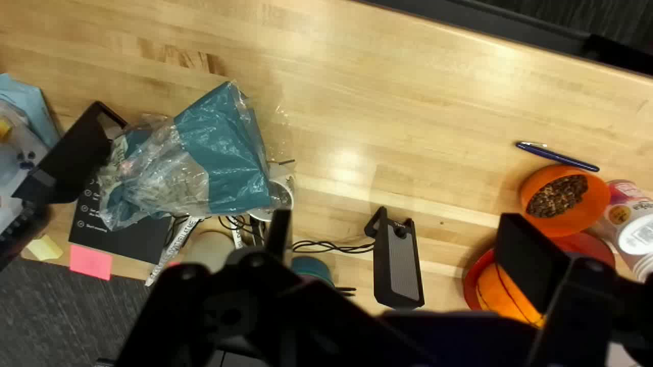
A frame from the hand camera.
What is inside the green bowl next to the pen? The bowl next to the pen is orange, not green, and it holds small brown pieces.
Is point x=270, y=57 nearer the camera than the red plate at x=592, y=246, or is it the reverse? Point x=270, y=57 is nearer the lens.
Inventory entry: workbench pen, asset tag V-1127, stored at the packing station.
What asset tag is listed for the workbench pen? V-1127
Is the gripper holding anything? No, the gripper doesn't appear to be holding anything.
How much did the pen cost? Can't tell from the photo.
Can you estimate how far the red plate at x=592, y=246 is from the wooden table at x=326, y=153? It comes to 19.1 in.
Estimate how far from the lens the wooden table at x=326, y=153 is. 22.9 in.
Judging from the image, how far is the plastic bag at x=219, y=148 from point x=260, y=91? That's roughly 5.4 in.
